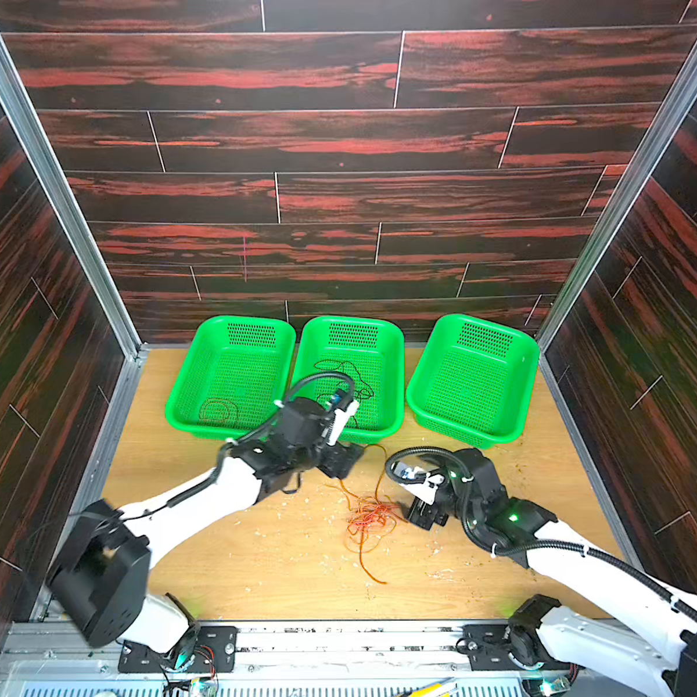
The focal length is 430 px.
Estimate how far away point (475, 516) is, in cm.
63.5
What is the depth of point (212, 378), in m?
1.137
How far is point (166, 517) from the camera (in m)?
0.475
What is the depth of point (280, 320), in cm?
115.6
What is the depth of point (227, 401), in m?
1.090
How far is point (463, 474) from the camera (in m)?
0.611
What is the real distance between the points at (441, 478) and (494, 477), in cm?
12.2
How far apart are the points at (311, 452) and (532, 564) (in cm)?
34.9
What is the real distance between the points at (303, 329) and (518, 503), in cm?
68.8
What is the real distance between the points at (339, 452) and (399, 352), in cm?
44.1
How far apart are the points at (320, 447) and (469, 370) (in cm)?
62.1
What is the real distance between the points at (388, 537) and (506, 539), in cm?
32.9
